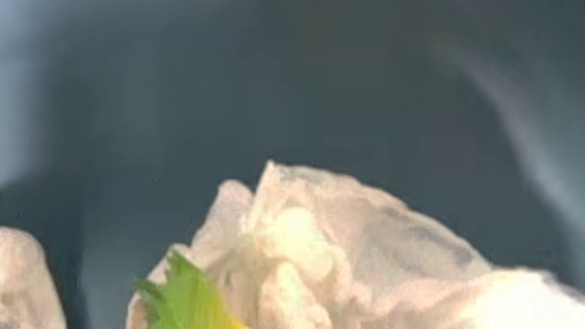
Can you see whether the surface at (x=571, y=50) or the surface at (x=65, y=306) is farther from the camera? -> The surface at (x=571, y=50)
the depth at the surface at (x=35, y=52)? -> 10.5 cm
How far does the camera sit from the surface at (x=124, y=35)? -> 10.9 cm
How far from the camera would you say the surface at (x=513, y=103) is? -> 13.3 cm
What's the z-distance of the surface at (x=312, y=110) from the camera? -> 12.1 cm
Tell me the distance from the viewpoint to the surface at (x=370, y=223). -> 12.2 cm
